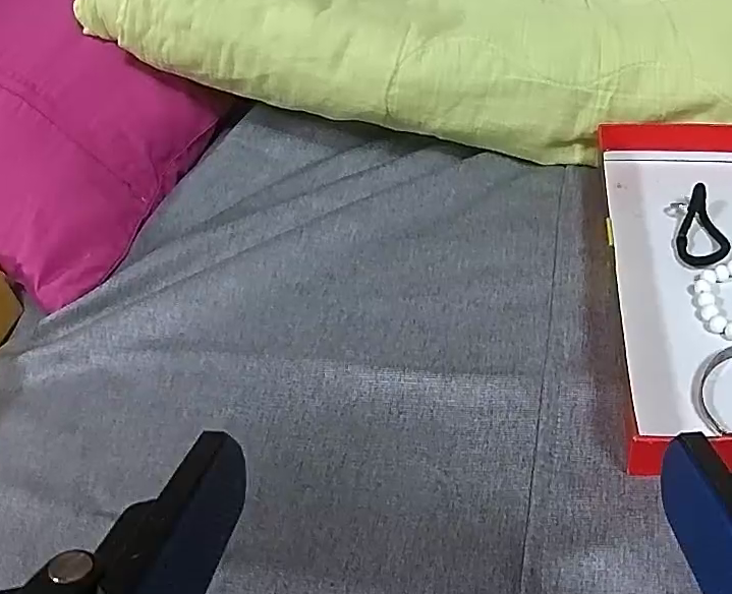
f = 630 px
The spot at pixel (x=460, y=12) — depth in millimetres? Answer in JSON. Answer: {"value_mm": 451}
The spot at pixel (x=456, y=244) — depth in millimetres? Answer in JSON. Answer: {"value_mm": 392}
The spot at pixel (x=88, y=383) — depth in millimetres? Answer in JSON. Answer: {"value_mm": 360}
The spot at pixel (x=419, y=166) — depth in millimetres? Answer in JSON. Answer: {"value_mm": 466}
